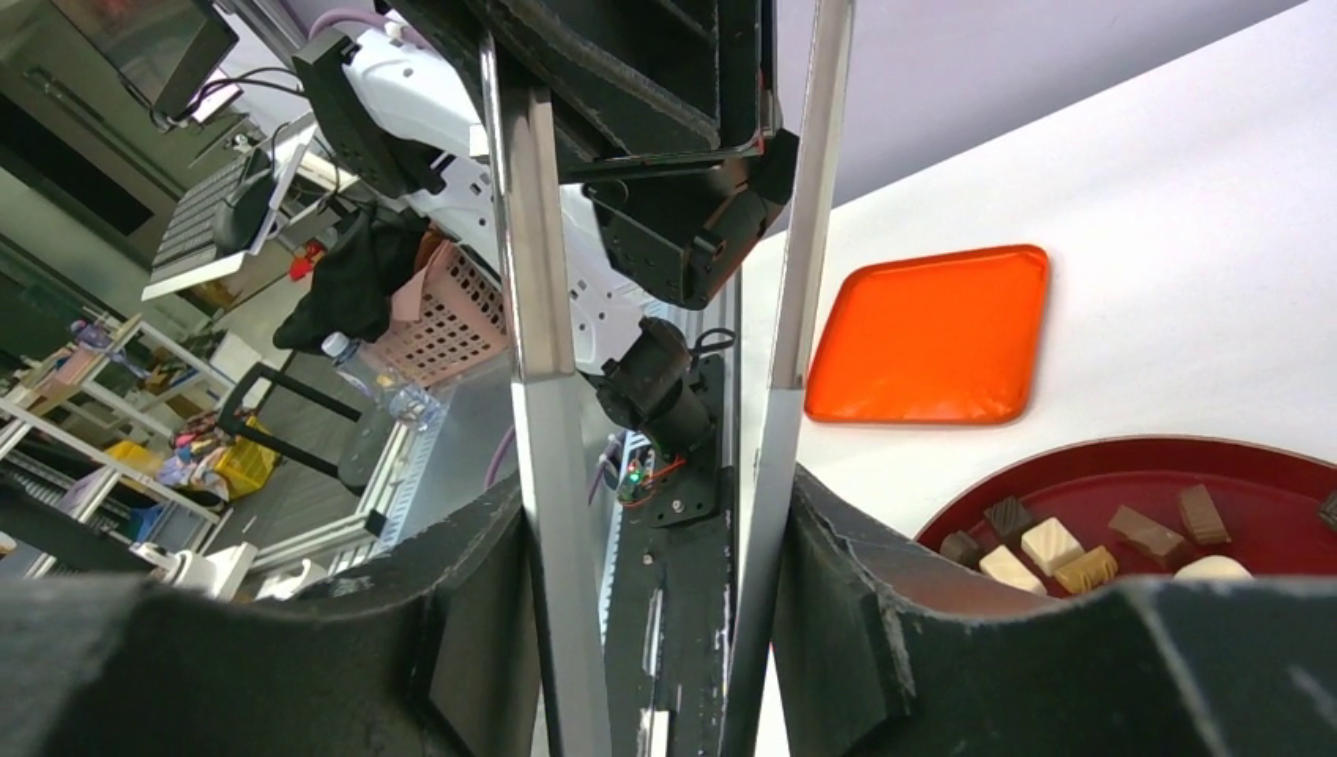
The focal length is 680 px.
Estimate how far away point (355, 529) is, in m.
0.864
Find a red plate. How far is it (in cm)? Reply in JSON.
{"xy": [1269, 484], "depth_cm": 37.6}
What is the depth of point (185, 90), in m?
0.690
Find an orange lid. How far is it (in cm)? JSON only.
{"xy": [931, 338], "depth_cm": 58.0}
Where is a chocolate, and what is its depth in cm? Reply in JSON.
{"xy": [1200, 513], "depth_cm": 37.1}
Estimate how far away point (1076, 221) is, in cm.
58.0
